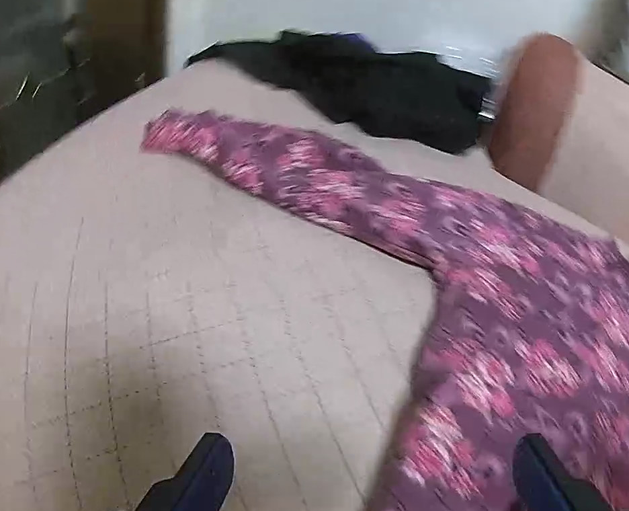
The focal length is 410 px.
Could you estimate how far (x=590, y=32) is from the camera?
0.58 meters

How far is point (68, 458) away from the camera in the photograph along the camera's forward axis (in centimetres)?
21.1

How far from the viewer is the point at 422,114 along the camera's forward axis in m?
0.51

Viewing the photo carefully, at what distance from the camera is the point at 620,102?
0.47m

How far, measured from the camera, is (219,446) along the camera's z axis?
0.10m

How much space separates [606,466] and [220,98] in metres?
0.64

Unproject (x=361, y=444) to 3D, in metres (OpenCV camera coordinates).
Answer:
(0.028, 0.119, 0.242)

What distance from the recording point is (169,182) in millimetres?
423

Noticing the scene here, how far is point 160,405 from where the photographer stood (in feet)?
0.81

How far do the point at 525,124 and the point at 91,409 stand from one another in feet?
1.97

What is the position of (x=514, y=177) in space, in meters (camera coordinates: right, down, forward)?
(0.284, -0.122, 0.548)

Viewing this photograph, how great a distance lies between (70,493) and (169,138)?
1.242 ft

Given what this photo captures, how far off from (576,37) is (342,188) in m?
0.62

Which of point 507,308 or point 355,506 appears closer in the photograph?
point 355,506

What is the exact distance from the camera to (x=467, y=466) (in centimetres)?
22.0

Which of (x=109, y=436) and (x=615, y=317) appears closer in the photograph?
(x=109, y=436)

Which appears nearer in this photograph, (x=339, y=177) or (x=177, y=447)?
(x=177, y=447)

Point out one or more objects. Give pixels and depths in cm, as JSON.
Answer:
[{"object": "pink bolster", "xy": [597, 140], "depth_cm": 47.5}, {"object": "black garment", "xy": [376, 87], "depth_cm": 51.2}, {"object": "pink quilted bed", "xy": [161, 356], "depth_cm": 27.4}]
